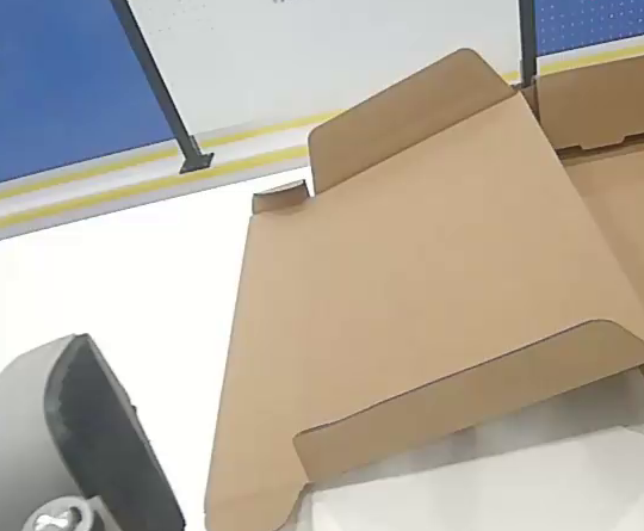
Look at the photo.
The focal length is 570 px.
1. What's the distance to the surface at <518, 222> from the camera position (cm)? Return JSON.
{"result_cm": 37.5}
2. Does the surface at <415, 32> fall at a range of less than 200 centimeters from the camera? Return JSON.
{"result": false}
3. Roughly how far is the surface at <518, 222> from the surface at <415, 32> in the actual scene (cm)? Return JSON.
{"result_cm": 222.3}
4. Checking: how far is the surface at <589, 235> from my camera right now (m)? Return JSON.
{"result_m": 0.332}
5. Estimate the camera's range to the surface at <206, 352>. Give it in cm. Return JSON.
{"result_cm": 44.1}
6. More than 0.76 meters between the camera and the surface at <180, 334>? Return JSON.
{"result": false}
